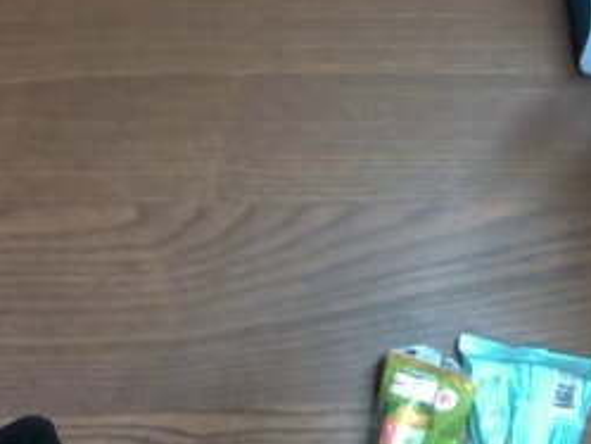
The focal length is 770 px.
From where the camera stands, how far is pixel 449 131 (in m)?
0.496

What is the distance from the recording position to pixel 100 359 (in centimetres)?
47.8

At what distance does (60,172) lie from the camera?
0.511m

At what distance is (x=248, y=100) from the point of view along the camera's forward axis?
20.21 inches

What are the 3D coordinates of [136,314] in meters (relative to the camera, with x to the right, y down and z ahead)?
(-0.089, 0.054, 0.483)

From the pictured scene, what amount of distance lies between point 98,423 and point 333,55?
10.41 inches

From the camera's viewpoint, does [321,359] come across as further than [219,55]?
No

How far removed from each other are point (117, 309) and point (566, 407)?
26.8cm

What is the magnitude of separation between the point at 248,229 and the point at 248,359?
79 mm

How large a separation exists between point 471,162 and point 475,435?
171 millimetres

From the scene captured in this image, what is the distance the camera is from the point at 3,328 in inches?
19.21

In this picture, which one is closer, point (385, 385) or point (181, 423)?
point (385, 385)

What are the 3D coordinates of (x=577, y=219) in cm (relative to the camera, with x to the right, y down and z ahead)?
(18.1, -0.1, 47.3)

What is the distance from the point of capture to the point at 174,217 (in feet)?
1.631

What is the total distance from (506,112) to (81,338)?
0.294m

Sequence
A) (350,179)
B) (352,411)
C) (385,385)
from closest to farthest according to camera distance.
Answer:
(385,385)
(352,411)
(350,179)

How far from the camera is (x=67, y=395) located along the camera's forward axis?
0.474 metres

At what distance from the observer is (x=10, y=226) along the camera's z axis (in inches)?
19.84

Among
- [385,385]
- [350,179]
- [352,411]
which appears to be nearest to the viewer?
[385,385]

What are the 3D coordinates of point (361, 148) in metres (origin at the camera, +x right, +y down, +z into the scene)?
(0.044, -0.048, 0.498)

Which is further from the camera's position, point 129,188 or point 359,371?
point 129,188

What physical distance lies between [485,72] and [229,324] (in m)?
0.232

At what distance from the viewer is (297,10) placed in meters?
0.528
